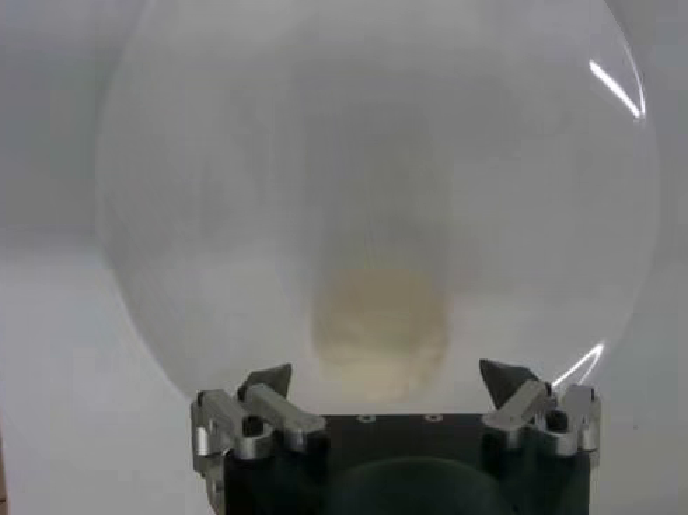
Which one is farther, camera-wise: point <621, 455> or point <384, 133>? point <621, 455>
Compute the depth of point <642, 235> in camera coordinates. 277 millimetres
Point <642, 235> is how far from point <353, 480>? 248 millimetres
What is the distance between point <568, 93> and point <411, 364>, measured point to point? 185 millimetres
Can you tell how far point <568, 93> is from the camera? 264 millimetres
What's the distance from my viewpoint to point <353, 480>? 130 millimetres
